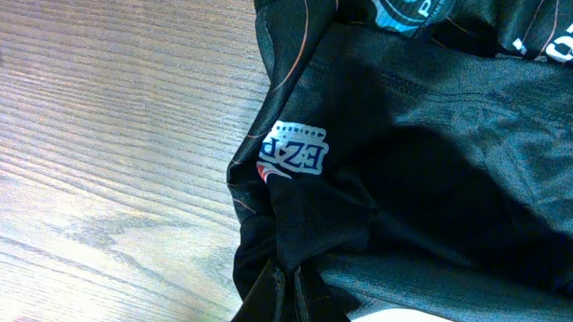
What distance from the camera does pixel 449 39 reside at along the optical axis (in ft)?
0.409

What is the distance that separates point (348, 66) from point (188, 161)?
10.4cm

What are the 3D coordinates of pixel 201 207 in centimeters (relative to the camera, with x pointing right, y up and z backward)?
(-5.3, -2.9, -19.0)

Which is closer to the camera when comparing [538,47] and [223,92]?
[538,47]

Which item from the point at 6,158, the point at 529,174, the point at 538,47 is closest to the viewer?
the point at 538,47

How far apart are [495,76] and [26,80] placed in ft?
0.803

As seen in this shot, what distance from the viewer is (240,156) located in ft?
0.506

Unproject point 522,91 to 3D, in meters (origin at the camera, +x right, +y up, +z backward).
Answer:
(0.099, 0.029, -0.124)

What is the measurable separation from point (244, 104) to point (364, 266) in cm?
10.0

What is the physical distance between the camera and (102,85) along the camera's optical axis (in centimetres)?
16.8

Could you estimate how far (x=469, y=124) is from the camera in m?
0.136

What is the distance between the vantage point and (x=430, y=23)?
123 mm

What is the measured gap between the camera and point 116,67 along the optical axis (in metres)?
0.162

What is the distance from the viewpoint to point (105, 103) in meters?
0.173

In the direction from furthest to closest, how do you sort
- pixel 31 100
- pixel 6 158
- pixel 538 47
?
pixel 6 158 > pixel 31 100 > pixel 538 47

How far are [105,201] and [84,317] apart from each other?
0.151m

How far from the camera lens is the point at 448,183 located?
0.149 meters

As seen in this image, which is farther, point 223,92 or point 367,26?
point 223,92

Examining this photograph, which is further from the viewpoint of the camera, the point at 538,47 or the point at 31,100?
the point at 31,100

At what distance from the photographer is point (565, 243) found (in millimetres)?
148

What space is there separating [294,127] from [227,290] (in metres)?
0.140

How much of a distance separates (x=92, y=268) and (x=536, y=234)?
30.1cm

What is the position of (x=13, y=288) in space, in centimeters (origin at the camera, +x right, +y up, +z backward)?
(-25.4, -11.9, -28.1)
